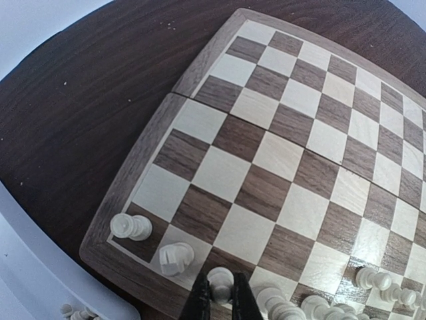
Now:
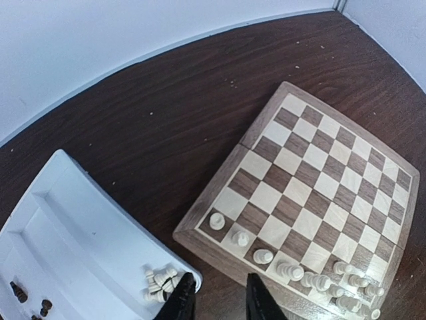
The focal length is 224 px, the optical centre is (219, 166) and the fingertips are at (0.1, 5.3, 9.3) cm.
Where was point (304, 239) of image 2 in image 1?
[301, 239]
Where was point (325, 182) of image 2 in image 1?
[324, 135]
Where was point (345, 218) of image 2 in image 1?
[366, 192]
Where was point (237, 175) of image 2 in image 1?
[168, 142]
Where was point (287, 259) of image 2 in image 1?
[275, 280]
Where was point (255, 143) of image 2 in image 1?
[197, 87]
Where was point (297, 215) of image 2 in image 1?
[283, 198]
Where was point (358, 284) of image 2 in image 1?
[398, 299]
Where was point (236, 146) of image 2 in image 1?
[167, 96]
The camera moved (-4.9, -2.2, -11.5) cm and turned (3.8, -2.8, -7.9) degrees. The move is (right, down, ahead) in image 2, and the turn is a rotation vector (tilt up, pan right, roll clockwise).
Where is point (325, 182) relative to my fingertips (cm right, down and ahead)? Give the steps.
Same point in image 1: (324, 135)
Lens distortion: too large to triangulate
Estimated depth ≈ 27.0 cm
Right of the camera ≈ 13.9 cm
Down from the camera ≈ 2.1 cm
Offset = (right, down, depth) − fingertips = (13.9, 2.1, 27.0) − (0.1, 5.3, 9.3) = (13.8, -3.2, 17.7) cm
Is that point where the fingertips would close? no
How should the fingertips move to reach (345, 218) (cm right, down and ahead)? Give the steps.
Same point in image 1: (366, 192)
Lens distortion: too large to triangulate
Estimated depth ≈ 25.1 cm
Right of the camera ≈ 16.2 cm
Down from the camera ≈ 6.6 cm
Offset = (right, down, depth) − fingertips = (16.2, 6.6, 25.1) − (0.1, 5.3, 9.3) = (16.1, 1.3, 15.8) cm
Is that point where the fingertips would close? no
